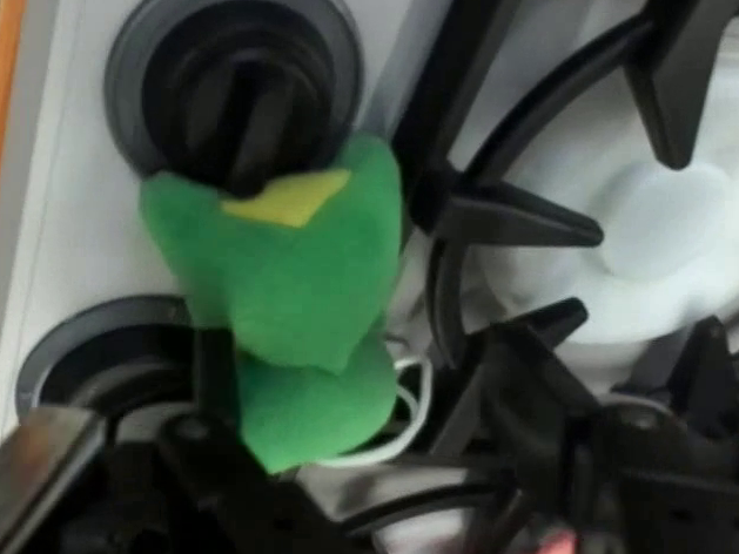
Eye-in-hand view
direct distance point (x=712, y=95)–the green plush toy @ (x=295, y=296) (cm)	9.6
direct distance point (x=712, y=262)–point (x=553, y=144) (cm)	5.8
direct distance point (x=358, y=399)–point (x=224, y=282) (cm)	3.5
direct distance point (x=201, y=479)–point (x=227, y=225) (cm)	5.5
further back: point (x=712, y=95) or point (x=224, y=282)	point (x=712, y=95)
point (x=553, y=144) depth value (cm)	18.0
